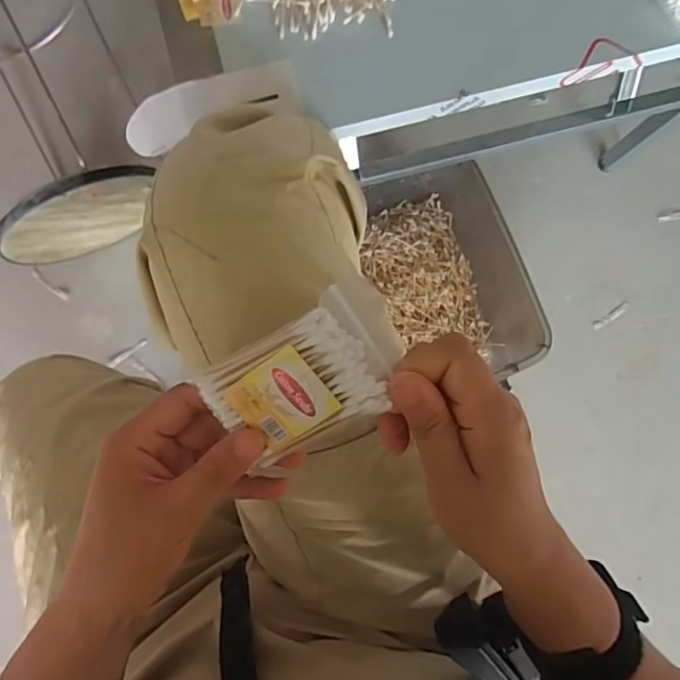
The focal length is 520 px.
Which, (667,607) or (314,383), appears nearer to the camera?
(314,383)

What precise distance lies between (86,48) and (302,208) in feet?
3.15

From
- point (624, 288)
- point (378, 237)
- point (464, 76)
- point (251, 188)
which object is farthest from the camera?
point (624, 288)

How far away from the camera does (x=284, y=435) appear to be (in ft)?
0.84

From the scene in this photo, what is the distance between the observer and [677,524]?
3.240 feet

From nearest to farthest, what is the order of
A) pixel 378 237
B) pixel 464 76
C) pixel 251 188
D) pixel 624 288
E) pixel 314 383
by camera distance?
pixel 314 383
pixel 251 188
pixel 464 76
pixel 378 237
pixel 624 288

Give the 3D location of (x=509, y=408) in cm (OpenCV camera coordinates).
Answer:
(7.6, 3.1, 24.2)

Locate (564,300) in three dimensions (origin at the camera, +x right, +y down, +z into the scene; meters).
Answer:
(0.421, -0.076, 1.016)

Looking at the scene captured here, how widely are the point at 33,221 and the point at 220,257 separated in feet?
1.89

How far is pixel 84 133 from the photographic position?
3.437 feet

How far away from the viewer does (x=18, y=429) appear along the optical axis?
1.643ft

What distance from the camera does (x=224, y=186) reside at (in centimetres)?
30.2

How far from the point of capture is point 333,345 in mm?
239

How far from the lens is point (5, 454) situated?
0.50 metres

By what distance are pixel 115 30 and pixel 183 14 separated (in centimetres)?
56.7

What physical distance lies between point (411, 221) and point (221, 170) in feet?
2.18

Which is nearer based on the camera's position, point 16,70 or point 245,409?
point 245,409

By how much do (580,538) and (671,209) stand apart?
64.4 cm

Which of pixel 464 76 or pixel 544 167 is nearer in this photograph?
pixel 464 76

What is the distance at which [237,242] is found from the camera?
0.968ft

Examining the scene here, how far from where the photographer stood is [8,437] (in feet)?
1.66

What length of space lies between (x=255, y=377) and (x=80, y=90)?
1.05m

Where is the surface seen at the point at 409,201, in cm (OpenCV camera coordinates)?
(12.2, -24.9, 94.6)
